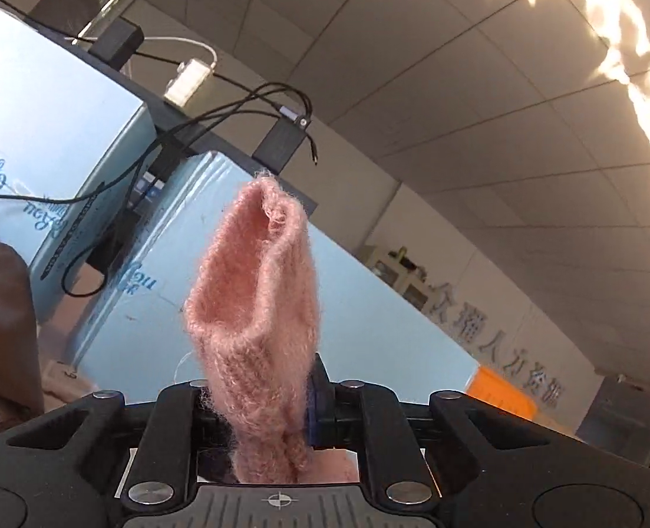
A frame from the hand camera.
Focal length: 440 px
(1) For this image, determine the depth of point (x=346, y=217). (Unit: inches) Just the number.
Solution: 175.7
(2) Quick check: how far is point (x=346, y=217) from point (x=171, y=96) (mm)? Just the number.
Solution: 4049
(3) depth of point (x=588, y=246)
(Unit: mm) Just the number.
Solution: 3276
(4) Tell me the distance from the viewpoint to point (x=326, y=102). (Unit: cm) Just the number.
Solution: 397.2
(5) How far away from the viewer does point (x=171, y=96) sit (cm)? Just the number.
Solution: 44.3
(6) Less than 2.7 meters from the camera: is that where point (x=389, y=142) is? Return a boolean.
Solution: false
